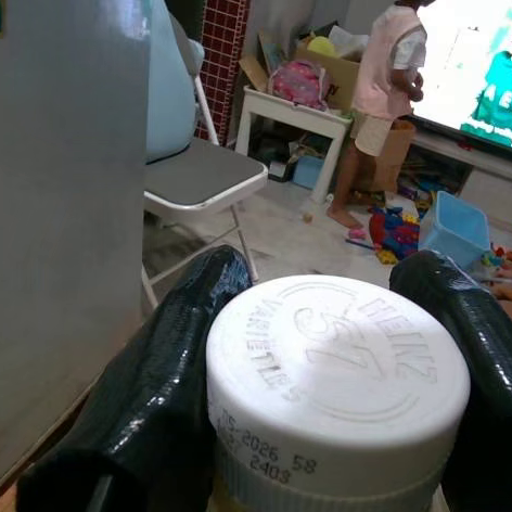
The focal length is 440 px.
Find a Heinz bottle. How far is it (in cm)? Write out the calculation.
Position in the image: (337, 376)
Opposite edges: (206, 393), (469, 393)
Size in the image = 469 - 206 = 263 px
True size: about 3.5 cm
Distance = focal length * true size / size in the image = 440 * 3.5 / 263 = 5.9 cm
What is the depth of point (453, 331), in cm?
6.8
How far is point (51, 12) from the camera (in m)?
0.421
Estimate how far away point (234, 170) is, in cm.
113.6
